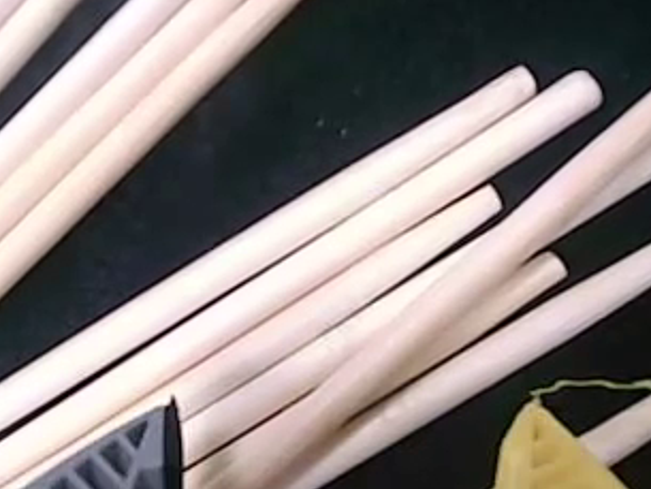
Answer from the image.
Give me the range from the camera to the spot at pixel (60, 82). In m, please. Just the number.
0.134
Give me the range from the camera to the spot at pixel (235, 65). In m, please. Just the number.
0.135
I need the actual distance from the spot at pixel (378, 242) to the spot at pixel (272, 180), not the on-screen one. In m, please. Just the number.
0.017
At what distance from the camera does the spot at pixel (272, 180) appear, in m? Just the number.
0.135
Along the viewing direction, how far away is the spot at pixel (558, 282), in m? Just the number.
0.134
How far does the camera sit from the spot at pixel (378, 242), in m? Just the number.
0.134
